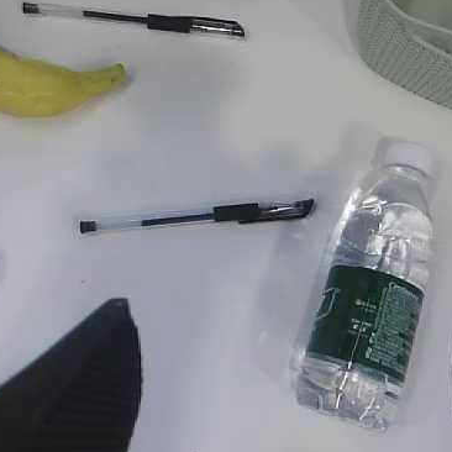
If the left and right halves of the photo were swapped, would the banana end up in the left half?
No
If the robot turned its wrist camera as little as possible so that the banana just slipped out of view, would it turn left or right?
Right
